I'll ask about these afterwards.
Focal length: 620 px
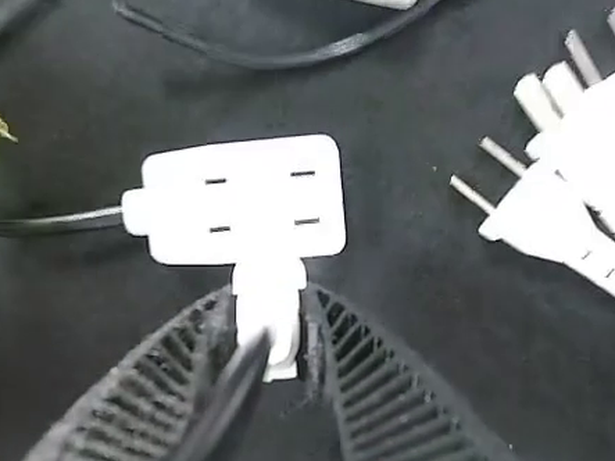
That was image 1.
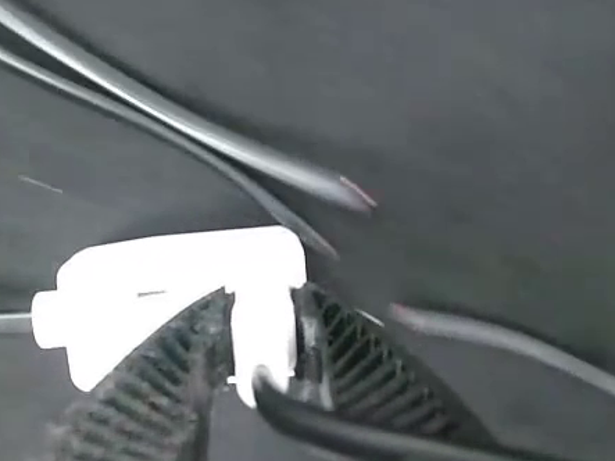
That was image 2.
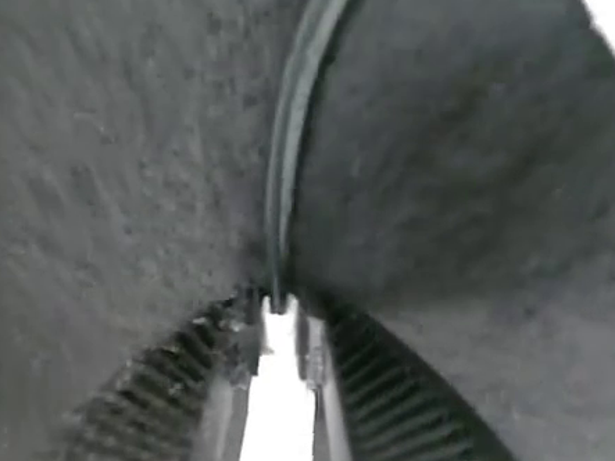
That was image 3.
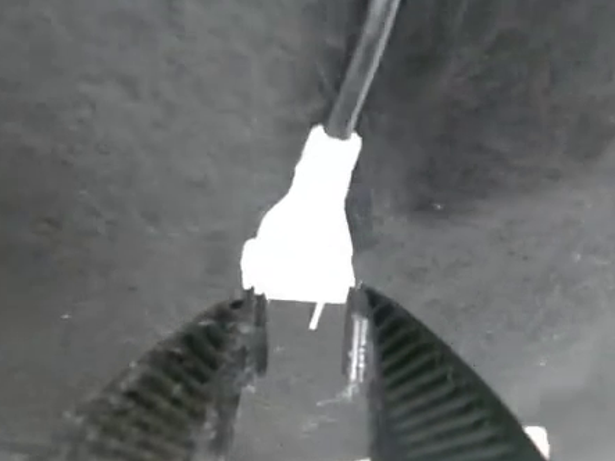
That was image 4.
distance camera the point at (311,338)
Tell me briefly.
Looking through the camera, the point at (311,338) is about 6.7in away.
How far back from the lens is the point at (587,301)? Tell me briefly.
The depth of the point at (587,301) is 6.4in.
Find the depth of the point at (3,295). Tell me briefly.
The point at (3,295) is at a depth of 5.8in.
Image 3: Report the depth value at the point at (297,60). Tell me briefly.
The point at (297,60) is at a depth of 3.4in.
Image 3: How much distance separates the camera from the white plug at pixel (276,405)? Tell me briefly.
The white plug at pixel (276,405) is at a depth of 4.7in.
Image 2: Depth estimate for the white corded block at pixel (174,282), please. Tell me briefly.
Looking through the camera, the white corded block at pixel (174,282) is about 5.3in away.
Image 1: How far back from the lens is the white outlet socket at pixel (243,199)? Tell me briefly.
The white outlet socket at pixel (243,199) is at a depth of 5.7in.
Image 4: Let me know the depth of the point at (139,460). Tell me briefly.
The point at (139,460) appears at a camera distance of 3.4in.
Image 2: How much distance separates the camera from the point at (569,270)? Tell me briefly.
The distance from the camera to the point at (569,270) is 5.7in.
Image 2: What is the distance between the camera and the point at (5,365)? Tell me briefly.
The point at (5,365) sits 5.6in from the camera.
